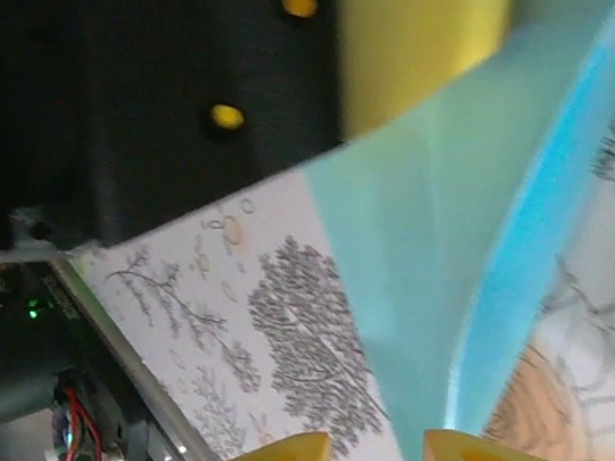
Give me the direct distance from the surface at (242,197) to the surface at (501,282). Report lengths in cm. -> 9.2 cm.
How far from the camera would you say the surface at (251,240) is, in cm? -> 18.7 cm.
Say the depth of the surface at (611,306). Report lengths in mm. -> 99 mm.
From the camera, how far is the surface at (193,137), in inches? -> 3.2 in.
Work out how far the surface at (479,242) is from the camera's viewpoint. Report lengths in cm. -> 11.8 cm.
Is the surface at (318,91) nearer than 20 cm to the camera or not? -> Yes.
